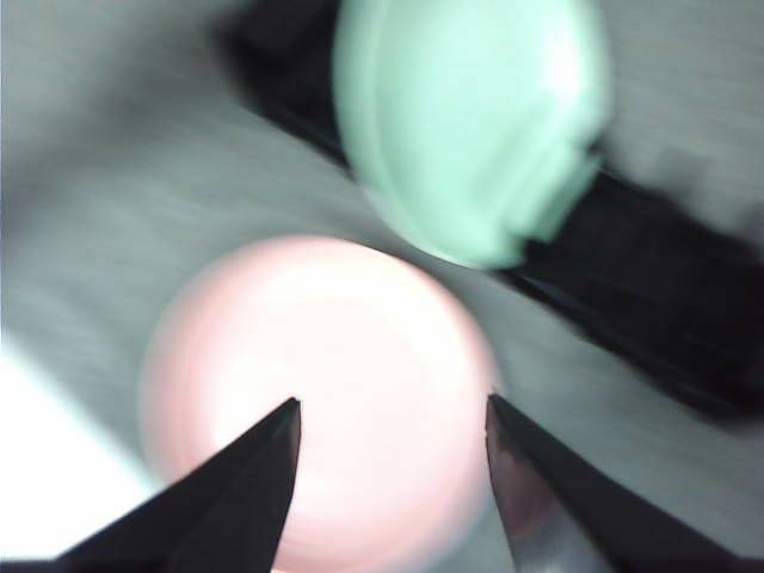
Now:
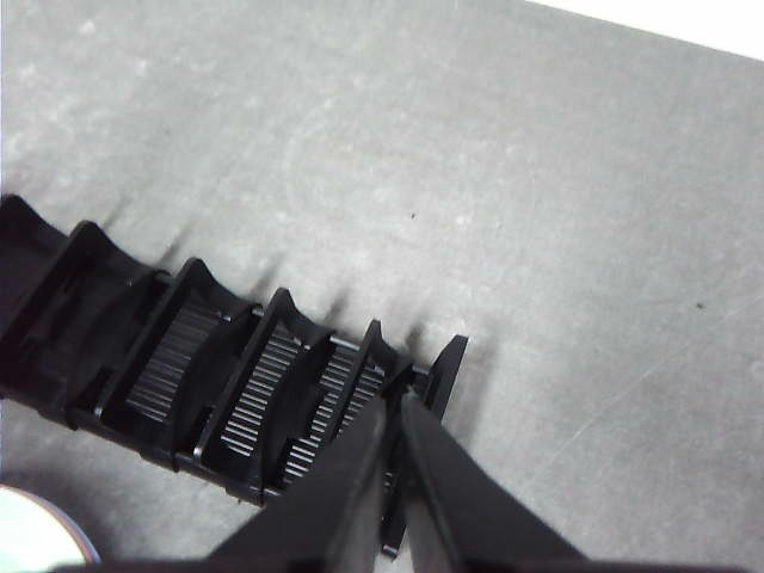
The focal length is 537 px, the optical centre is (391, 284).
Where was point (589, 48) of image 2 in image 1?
out of view
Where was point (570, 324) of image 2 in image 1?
out of view
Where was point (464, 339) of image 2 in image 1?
out of view
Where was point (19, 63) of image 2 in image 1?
out of view
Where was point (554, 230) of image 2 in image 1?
out of view
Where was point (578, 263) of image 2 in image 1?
out of view
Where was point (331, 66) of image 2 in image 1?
out of view
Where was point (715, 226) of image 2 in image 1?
out of view
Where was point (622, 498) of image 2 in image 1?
out of view
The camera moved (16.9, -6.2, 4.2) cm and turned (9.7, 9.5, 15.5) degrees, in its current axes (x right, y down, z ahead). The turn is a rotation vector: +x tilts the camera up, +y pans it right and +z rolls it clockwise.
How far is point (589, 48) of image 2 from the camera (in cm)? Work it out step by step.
Same point in image 1: out of view, so can't triangulate
Depth by eye ≈ 52.4 cm
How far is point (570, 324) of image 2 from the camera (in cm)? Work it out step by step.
Same point in image 1: out of view, so can't triangulate
Depth by eye ≈ 39.1 cm
